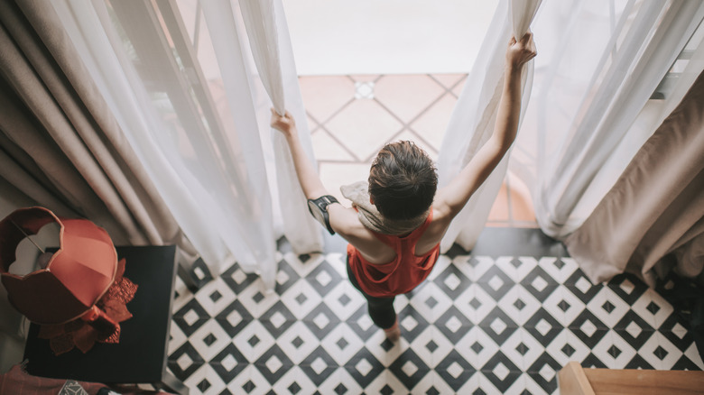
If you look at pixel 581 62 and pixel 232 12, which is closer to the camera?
pixel 232 12

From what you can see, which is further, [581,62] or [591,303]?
[591,303]

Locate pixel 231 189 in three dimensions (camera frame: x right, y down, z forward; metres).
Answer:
(-0.40, -0.03, 1.54)

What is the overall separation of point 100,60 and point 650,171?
1668mm

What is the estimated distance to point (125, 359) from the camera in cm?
135

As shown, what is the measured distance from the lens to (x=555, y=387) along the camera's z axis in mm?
1708

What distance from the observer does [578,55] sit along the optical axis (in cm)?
151

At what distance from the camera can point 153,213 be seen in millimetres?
1671

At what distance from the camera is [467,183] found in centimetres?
110

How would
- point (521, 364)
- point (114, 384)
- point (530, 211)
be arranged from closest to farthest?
point (114, 384), point (521, 364), point (530, 211)

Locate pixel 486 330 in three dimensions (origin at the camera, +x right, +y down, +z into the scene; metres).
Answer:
(0.53, 0.52, 1.81)

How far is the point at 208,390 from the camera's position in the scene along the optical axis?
1.73 meters

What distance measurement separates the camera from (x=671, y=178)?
1435mm

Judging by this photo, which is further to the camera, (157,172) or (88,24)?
(157,172)

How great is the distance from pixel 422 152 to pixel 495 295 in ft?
3.83

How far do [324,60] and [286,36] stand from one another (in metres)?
1.30

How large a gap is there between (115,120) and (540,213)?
165 cm

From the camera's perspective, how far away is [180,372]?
177 cm

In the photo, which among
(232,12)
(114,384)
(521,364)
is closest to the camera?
(232,12)

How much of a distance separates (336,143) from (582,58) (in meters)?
1.15

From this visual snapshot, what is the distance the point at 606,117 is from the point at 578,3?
368 millimetres

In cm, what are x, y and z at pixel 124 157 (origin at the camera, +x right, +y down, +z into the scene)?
(-67, -12, 136)

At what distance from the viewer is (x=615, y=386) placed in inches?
60.7
